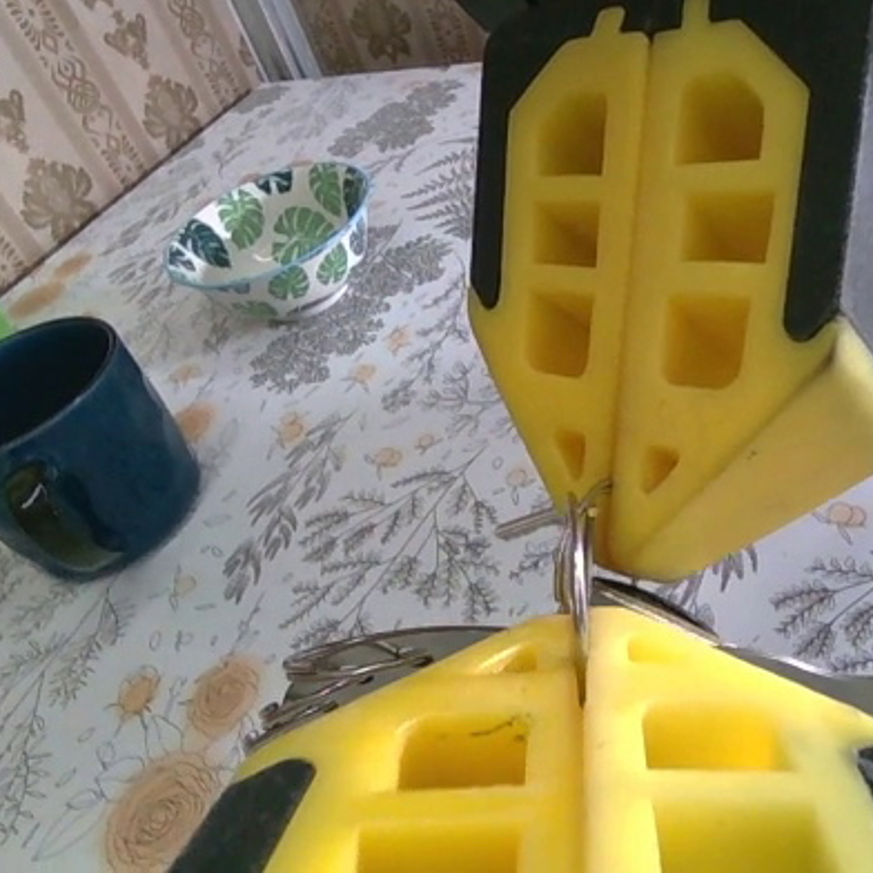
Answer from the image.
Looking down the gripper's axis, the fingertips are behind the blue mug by 21.2 cm.
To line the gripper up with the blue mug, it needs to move 20.2 cm to the left.
